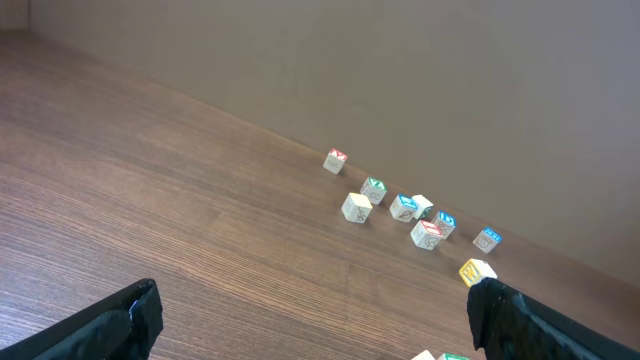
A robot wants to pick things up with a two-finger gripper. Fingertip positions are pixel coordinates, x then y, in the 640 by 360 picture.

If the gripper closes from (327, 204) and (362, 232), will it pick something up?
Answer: No

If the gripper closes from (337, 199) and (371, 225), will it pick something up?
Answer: Yes

